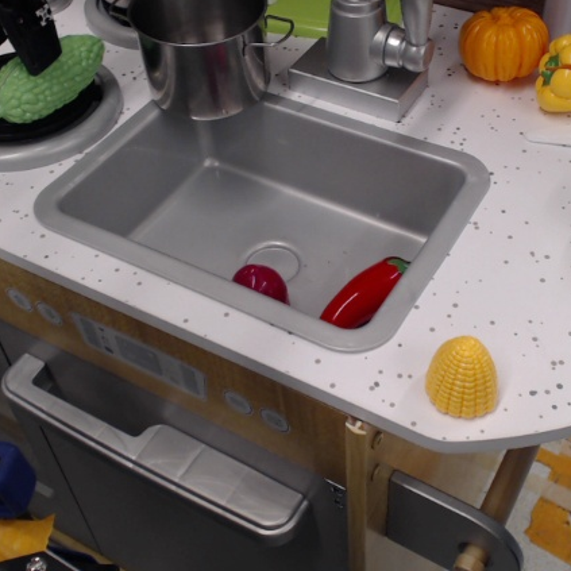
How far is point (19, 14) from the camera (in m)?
0.496
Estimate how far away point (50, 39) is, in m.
0.533
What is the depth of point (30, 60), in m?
0.521
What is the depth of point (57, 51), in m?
0.540
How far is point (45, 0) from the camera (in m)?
0.510
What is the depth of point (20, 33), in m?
0.503
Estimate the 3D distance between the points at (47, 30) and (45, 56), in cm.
1.6
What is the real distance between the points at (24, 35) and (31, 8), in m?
0.018
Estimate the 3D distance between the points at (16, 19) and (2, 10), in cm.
2.5
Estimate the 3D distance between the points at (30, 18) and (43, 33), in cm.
2.5
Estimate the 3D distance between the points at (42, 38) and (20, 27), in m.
0.027
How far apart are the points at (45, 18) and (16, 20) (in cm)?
1.6
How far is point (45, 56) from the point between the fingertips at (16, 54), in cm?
3.3
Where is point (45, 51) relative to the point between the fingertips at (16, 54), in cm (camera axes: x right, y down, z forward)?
2.7, 0.3, -2.1
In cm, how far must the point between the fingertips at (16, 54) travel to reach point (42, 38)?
3.7
